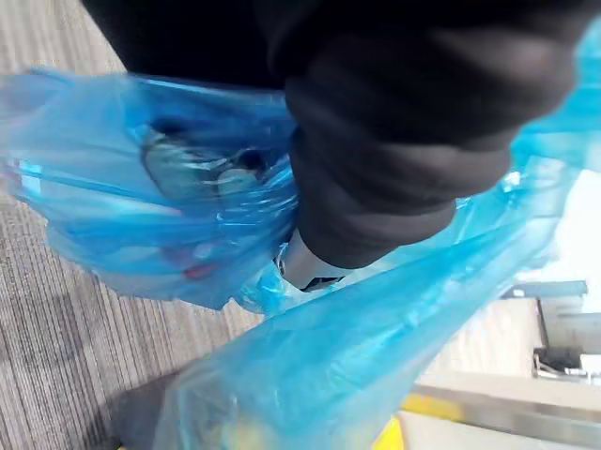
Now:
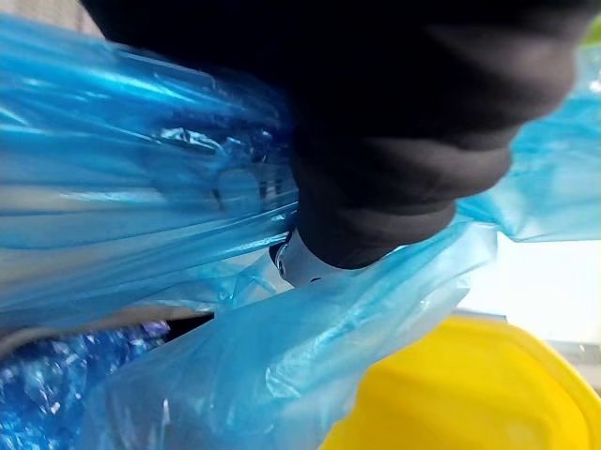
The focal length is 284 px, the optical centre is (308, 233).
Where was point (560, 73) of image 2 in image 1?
moved
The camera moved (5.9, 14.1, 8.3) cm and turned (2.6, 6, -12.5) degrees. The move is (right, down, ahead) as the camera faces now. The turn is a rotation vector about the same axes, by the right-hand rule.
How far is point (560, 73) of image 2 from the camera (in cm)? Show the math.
Match in image 1: it moved, so can't triangulate
Depth ≈ 11.6 cm
